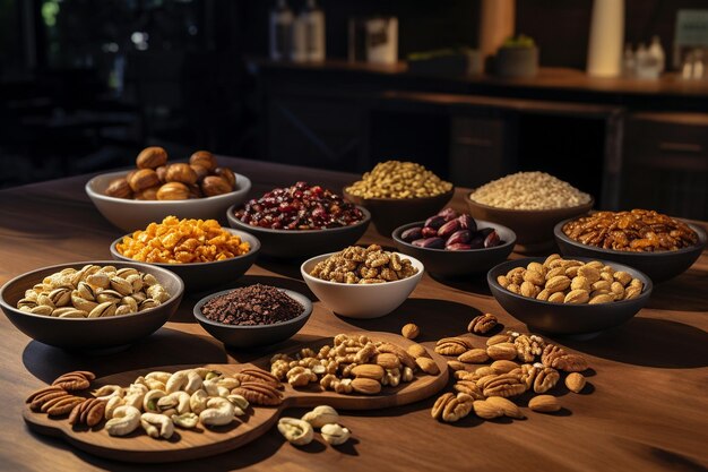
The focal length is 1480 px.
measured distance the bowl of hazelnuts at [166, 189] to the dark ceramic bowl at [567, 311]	0.58 m
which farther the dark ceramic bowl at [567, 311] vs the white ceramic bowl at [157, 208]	the white ceramic bowl
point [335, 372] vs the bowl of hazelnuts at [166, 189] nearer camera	point [335, 372]
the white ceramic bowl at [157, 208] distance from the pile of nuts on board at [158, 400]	0.52 m
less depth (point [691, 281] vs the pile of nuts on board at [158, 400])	the pile of nuts on board at [158, 400]
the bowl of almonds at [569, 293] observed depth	1.39 m
